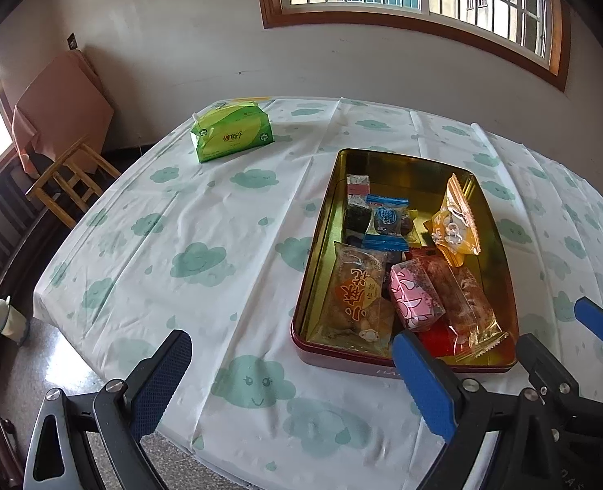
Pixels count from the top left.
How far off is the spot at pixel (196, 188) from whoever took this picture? About 340 mm.
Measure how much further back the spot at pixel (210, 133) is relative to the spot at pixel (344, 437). About 229 mm.
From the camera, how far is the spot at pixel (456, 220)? About 178 mm.
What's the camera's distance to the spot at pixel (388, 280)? About 195 mm.
